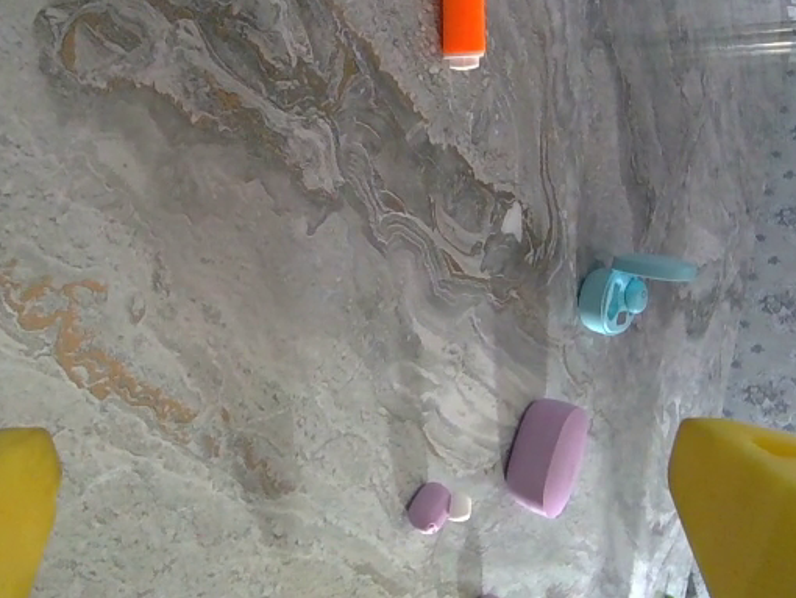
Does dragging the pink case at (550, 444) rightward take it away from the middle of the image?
Yes.

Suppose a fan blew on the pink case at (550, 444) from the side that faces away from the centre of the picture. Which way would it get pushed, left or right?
Left.

